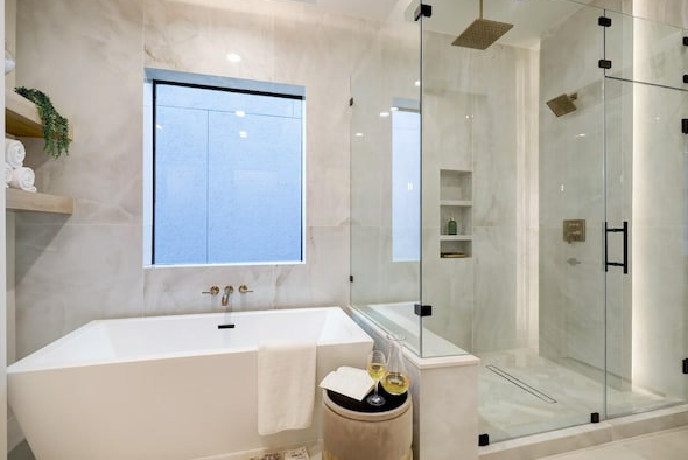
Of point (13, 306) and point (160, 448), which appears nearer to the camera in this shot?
point (160, 448)

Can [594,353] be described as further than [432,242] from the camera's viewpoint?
Yes

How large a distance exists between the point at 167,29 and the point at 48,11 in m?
0.69

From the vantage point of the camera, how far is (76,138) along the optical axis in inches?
86.1

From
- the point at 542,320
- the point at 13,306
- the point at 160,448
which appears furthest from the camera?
the point at 542,320

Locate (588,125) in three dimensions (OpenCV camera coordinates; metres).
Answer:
(1.77, -0.76, 2.40)

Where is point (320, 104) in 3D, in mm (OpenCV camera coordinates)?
(-191, -1000, 2636)

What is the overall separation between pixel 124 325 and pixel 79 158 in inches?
45.0

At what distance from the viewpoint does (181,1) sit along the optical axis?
234 centimetres

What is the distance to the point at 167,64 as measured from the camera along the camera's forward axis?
91.8 inches

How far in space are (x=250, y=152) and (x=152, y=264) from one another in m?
1.17

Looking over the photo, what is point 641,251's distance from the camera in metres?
2.37

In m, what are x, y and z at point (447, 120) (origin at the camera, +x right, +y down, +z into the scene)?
(0.68, -0.72, 2.19)

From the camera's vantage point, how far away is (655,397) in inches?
88.3

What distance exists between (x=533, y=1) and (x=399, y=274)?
1982 mm

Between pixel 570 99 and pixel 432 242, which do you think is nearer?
pixel 432 242

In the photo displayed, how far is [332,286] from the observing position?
2.69 meters

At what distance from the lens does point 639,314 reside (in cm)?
239

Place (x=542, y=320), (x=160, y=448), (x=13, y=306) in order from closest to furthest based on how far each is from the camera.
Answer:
(x=160, y=448)
(x=13, y=306)
(x=542, y=320)

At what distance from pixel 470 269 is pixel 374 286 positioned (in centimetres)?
70

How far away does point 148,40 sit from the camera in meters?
2.30

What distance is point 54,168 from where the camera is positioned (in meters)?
2.16

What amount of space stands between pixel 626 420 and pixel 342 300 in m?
1.93
